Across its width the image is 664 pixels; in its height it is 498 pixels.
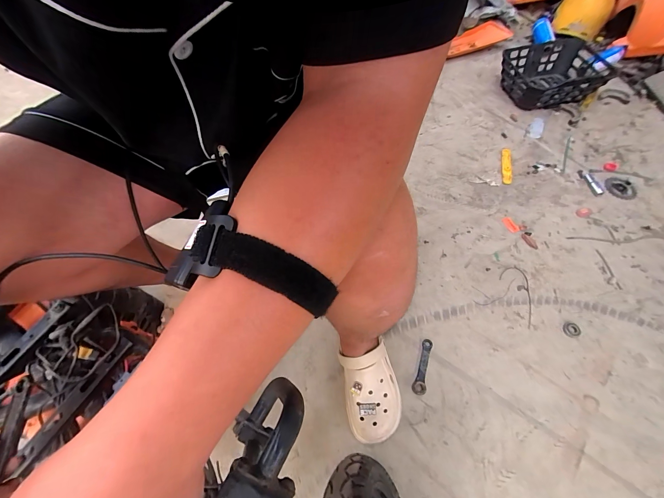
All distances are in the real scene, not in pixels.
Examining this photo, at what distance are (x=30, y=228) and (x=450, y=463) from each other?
0.78 m

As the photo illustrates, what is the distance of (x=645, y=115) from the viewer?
0.90m

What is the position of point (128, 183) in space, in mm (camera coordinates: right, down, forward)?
(-271, -87, 370)

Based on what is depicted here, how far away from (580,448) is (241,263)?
0.81 metres

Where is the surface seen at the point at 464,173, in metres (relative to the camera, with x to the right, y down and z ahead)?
(0.433, -0.247, 0.910)

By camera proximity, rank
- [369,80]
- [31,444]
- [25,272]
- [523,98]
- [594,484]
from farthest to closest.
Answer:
[523,98] > [594,484] > [31,444] > [25,272] > [369,80]

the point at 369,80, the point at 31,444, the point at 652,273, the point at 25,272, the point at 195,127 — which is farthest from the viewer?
the point at 652,273

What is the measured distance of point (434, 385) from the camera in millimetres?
633

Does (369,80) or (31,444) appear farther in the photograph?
(31,444)

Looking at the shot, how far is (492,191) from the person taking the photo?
0.86m

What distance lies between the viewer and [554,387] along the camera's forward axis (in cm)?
61.5

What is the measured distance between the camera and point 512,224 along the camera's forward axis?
31.40 inches

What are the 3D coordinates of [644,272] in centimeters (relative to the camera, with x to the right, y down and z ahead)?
(78.9, 6.0, 70.5)

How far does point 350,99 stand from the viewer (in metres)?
0.16

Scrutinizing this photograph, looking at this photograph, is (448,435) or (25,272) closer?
(25,272)

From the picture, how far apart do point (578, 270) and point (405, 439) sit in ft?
2.00

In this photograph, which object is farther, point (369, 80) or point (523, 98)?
point (523, 98)

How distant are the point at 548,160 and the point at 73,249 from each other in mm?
1181

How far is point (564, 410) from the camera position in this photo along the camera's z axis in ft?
1.97

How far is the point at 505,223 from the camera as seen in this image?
803mm

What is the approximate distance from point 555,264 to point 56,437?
3.473 ft

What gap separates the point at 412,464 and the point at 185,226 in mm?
889

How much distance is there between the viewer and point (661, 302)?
2.274ft
